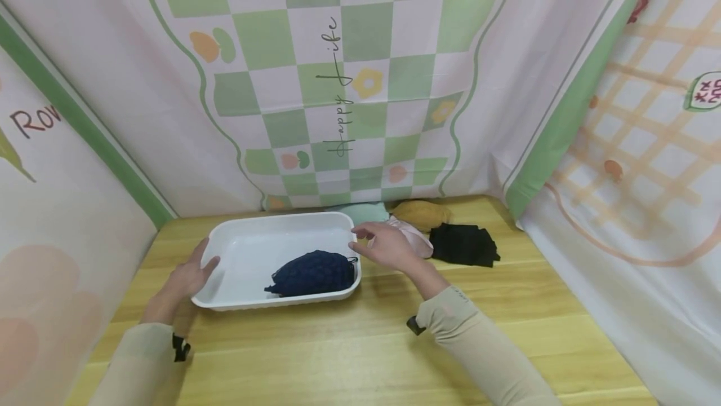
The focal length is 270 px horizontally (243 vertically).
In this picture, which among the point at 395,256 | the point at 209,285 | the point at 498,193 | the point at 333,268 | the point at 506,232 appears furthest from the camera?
the point at 498,193

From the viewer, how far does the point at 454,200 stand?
824 mm

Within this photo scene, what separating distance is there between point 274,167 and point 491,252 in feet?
1.915

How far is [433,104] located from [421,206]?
0.974ft

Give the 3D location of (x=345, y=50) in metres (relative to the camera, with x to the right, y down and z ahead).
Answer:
(-0.003, -0.294, 0.468)

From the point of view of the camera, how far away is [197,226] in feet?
2.607

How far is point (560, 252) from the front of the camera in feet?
2.064

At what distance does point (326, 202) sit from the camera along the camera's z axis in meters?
0.763

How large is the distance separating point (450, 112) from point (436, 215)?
0.288 metres

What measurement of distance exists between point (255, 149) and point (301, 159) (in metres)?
0.105

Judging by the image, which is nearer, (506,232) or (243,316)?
(243,316)

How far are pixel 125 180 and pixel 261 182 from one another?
324 mm

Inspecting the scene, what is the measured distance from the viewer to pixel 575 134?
541mm

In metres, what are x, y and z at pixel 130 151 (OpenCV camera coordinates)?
(-0.486, -0.128, 0.604)

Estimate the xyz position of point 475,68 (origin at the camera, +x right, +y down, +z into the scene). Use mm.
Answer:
(250, -290, 524)

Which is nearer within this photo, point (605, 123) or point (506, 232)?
point (605, 123)

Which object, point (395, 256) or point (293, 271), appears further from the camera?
point (293, 271)

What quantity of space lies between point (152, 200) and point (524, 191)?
37.77 inches

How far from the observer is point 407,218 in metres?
0.738

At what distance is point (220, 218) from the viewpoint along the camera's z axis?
0.845 meters

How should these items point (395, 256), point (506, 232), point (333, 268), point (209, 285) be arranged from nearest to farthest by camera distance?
point (395, 256) → point (333, 268) → point (209, 285) → point (506, 232)

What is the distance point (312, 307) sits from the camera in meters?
0.599

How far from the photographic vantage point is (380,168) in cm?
67.5
